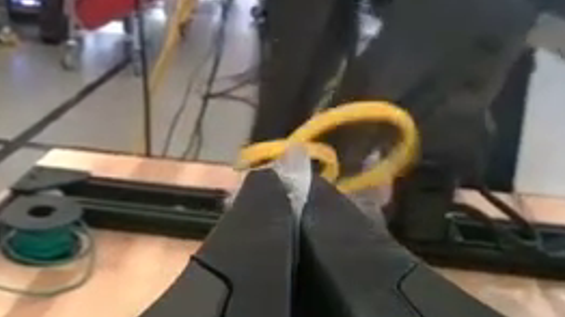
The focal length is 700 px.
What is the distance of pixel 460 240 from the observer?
0.64m

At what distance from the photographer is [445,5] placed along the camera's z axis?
0.18m

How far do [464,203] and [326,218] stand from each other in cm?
64.9

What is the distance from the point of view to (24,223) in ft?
1.88

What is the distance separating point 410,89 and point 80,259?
457 millimetres

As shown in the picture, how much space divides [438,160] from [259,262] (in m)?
0.53

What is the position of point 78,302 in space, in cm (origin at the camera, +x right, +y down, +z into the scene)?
(-15.5, 10.8, 52.8)

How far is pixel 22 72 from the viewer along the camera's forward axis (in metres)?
3.94

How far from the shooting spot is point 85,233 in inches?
24.06

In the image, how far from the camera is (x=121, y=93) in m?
3.71

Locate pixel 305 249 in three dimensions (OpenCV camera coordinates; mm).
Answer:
(2, 11, 85)

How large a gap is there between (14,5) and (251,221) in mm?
4734

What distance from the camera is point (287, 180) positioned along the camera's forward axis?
0.340ft

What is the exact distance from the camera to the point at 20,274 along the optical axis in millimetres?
553

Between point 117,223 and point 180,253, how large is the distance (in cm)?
7.2

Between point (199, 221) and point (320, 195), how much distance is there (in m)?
0.55

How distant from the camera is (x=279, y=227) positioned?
0.09 meters

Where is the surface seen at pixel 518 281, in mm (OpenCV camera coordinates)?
(194, 100, 612)
